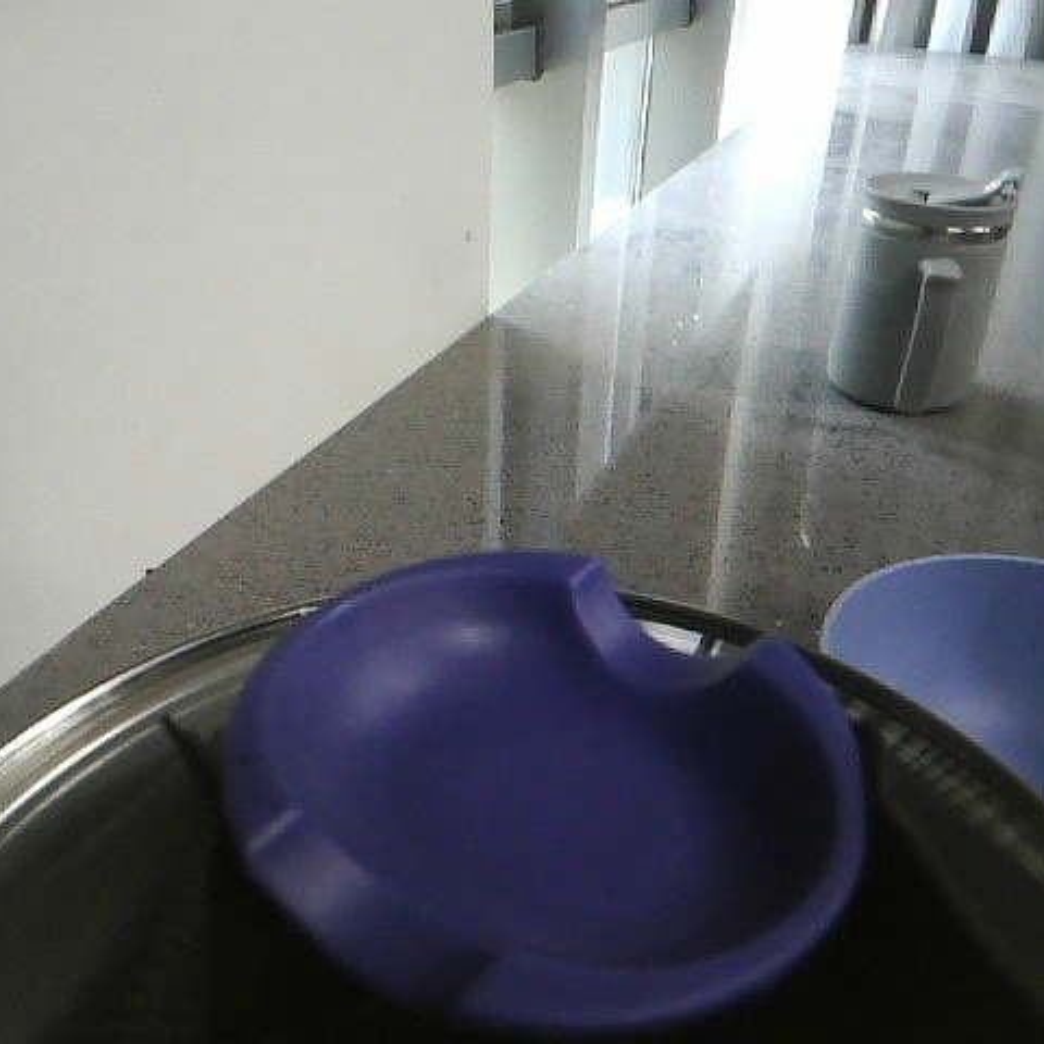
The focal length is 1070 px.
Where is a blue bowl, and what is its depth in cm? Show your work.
Location: (540, 816)
Edge pixels: (227, 791), (862, 791)
Size in pixels = 862 − 227 = 635 px
Actual size ≈ 5.9 cm
Distance = focal length × actual size ÷ size in pixels = 1070 × 5.9 ÷ 635 = 9.9 cm
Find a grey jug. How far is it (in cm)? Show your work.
Location: (927, 262)
Edge pixels: (892, 410), (945, 177)
Size in pixels = √((945 − 892)² + (410 − 177)²) = 239 px
Actual size ≈ 13.6 cm
Distance = focal length × actual size ÷ size in pixels = 1070 × 13.6 ÷ 239 = 60.9 cm
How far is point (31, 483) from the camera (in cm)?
38.1
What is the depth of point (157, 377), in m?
0.429
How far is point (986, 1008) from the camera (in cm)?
8.6
